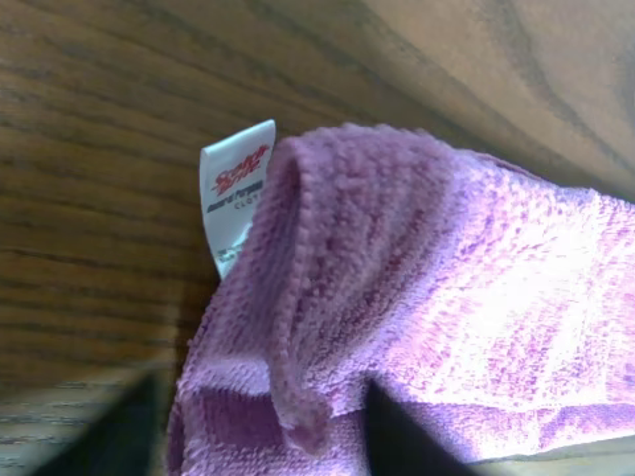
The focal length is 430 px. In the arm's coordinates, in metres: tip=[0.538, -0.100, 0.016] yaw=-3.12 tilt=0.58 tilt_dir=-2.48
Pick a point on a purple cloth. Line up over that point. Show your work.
Purple cloth: pixel (447, 278)
Spot straight below the gripper: (241, 381)
Offset right in the image ≈ 0.064 m
Offset up in the image ≈ 0.019 m
Image right, in the arm's axes = (cos(yaw), sin(yaw)) = (cos(-3.12), sin(-3.12)) = (-1.000, -0.022)
Image up, in the arm's axes = (-sin(yaw), cos(yaw)) = (0.022, -1.000)
Move = offset right * image right + offset up * image up = 0.064 * (-1.000, -0.022) + 0.019 * (0.022, -1.000) = (-0.064, -0.020) m
New position = tip + move = (0.538, -0.100) + (-0.064, -0.020) = (0.474, -0.120) m
Length of the move = sqrt((-0.064)^2 + (-0.020)^2) = 0.067 m
Lined up before moving (within 0.02 m)? 0.067 >= 0.02, so no
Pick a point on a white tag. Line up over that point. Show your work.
White tag: pixel (236, 158)
Spot straight below the gripper: (241, 381)
Offset right in the image ≈ 0.005 m
Offset up in the image ≈ 0.052 m
Image right, in the arm's axes = (cos(yaw), sin(yaw)) = (cos(-3.12), sin(-3.12)) = (-1.000, -0.022)
Image up, in the arm's axes = (-sin(yaw), cos(yaw)) = (0.022, -1.000)
Move = offset right * image right + offset up * image up = 0.005 * (-1.000, -0.022) + 0.052 * (0.022, -1.000) = (-0.004, -0.052) m
New position = tip + move = (0.538, -0.100) + (-0.004, -0.052) = (0.534, -0.152) m
Length of the move = sqrt((-0.004)^2 + (-0.052)^2) = 0.052 m
Lined up before moving (within 0.02 m)? 0.052 >= 0.02, so no
